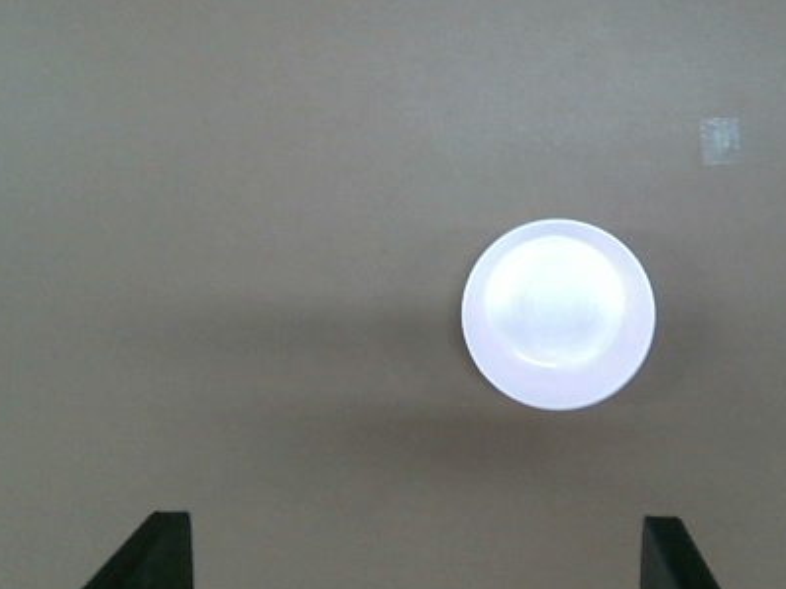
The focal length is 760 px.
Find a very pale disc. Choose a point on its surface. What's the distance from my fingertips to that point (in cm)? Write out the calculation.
Where the fingertips would meet: pixel (420, 529), depth ≈ 16.4 cm
Very pale disc: pixel (561, 313), depth ≈ 51.4 cm
Ahead = object depth - fingertip depth = 51.4 - 16.4 = 35.0 cm
Right of the fingertips ≈ 7.3 cm
Down from the fingertips ≈ -1.4 cm
Distance = sqrt(ahead^2 + right^2 + down^2) = sqrt(35.0^2 + 7.3^2 + (-1.4)^2) = 35.8 cm
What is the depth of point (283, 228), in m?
0.52
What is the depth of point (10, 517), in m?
0.54
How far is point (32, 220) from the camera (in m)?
0.53
